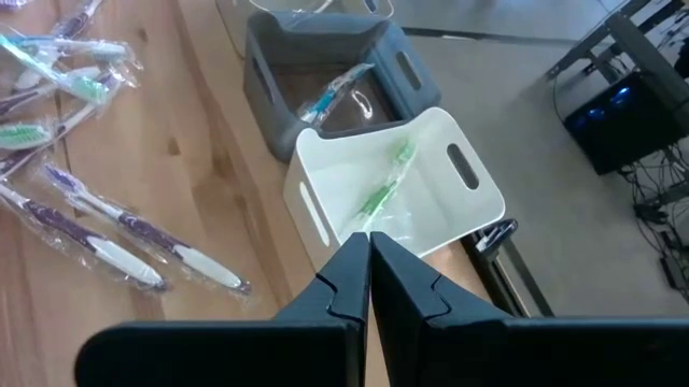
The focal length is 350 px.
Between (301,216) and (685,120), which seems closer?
(301,216)

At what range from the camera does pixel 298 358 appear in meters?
0.034

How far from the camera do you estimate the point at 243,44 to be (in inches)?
15.10

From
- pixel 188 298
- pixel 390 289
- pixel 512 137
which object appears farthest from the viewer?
pixel 512 137

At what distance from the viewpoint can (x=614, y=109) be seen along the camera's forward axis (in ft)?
6.680

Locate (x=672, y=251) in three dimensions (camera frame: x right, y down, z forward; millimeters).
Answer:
(2037, 379, 2135)

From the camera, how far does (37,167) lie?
0.268 m

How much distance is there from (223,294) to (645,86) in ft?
8.041

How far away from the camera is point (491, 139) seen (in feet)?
6.404

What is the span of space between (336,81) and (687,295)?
2595mm

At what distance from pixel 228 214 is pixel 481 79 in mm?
2264

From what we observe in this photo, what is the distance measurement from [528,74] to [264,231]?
2729 millimetres

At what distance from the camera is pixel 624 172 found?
2.345 meters

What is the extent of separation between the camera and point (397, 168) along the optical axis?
0.410m

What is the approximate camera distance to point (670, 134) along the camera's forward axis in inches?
73.21

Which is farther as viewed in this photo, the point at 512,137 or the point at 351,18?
the point at 512,137

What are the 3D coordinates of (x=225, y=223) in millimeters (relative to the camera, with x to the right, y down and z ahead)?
(-105, 30, 315)

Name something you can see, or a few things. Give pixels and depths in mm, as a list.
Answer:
- grey bin (324, 75): 451 mm
- white bin (393, 194): 400 mm
